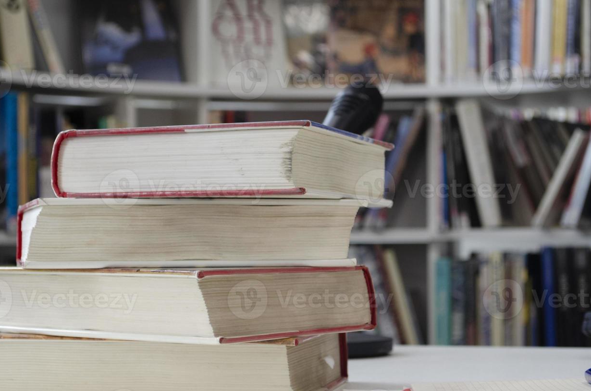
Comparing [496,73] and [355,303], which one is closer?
[355,303]

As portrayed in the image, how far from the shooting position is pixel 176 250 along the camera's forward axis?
559mm

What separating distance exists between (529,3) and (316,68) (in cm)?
63

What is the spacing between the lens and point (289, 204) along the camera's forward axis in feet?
1.82

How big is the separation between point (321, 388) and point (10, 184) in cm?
138

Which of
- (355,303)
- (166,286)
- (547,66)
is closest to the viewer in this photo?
(166,286)

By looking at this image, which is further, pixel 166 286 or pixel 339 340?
pixel 339 340

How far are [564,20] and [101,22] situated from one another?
1250 millimetres

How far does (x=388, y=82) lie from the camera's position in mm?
2093

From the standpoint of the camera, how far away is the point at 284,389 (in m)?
0.55

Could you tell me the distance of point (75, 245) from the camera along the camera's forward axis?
1.86 ft

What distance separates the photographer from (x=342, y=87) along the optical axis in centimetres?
208

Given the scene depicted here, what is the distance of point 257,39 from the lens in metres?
2.15

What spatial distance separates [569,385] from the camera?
54 centimetres

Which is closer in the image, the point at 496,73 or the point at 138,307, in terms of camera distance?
the point at 138,307

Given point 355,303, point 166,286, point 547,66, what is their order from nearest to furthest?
1. point 166,286
2. point 355,303
3. point 547,66

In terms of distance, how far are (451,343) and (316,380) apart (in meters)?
1.39

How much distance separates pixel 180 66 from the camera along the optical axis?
207 cm

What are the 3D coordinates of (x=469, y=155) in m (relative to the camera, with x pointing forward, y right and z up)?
(1.93, 0.47, 0.11)

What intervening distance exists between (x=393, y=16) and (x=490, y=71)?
14.8 inches

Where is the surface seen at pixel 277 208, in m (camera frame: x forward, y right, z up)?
(0.56, -0.01, -0.01)

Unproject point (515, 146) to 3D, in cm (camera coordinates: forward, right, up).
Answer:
(193, 59, 13)

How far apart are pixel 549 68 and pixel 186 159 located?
1526 mm
